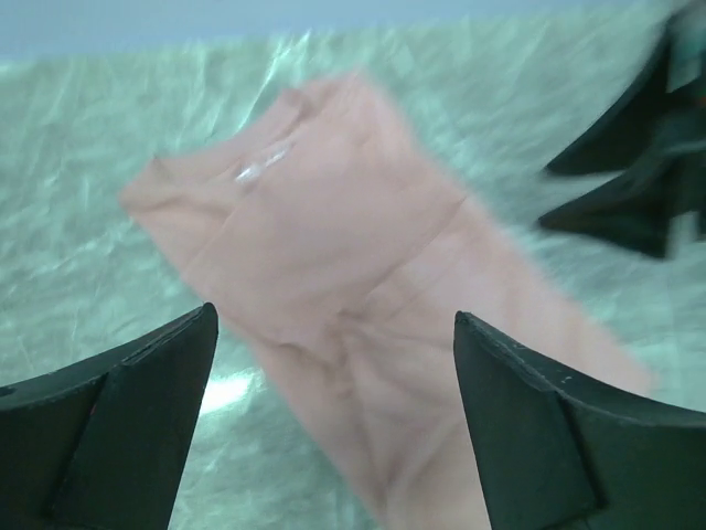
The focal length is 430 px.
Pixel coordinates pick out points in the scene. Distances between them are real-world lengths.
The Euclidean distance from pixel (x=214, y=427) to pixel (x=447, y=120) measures 13.6 inches.
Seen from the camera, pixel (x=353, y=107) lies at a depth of 16.2 inches.
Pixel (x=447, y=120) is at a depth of 16.8 inches.
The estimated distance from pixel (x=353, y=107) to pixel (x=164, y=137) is 6.8 inches.
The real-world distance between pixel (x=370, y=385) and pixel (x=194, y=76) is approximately 12.4 inches.
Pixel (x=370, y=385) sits 13.2 inches from the camera.
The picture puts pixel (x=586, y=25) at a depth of 19.9 inches.
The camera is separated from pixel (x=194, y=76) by 15.5 inches.
